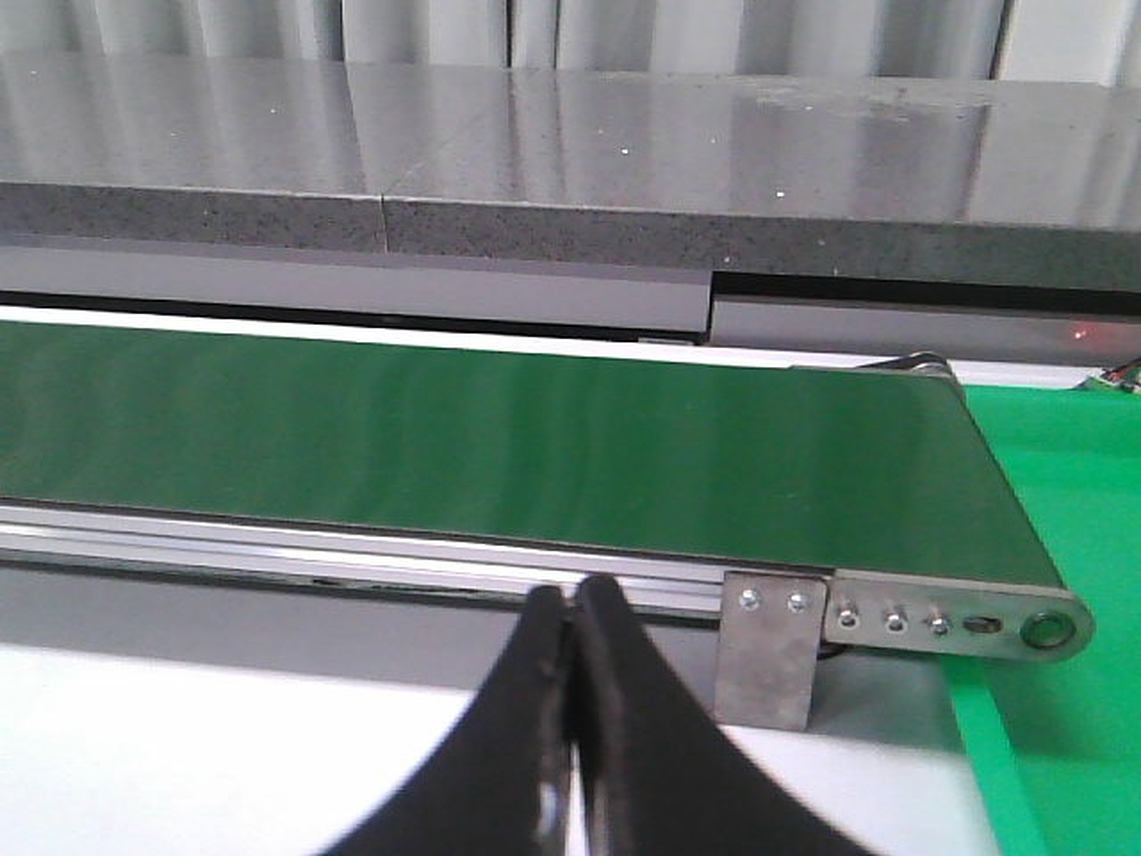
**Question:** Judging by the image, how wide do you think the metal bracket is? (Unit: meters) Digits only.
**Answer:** 0.033

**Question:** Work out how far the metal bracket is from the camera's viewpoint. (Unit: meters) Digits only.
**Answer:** 0.298

